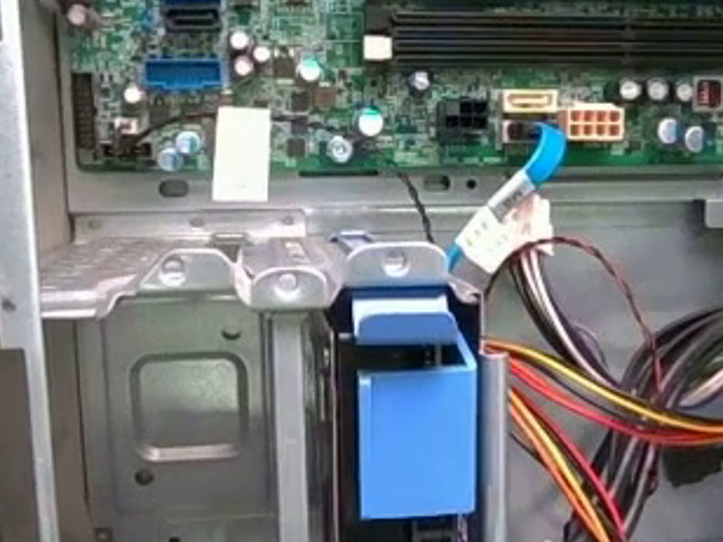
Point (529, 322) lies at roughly 31.3 cm from the camera.
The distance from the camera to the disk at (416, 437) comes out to 15.9 cm.
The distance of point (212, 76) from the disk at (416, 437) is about 15.9 cm.
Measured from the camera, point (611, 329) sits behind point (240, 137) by 8.9 cm.
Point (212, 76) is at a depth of 28.1 cm.
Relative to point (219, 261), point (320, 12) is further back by 13.6 cm.
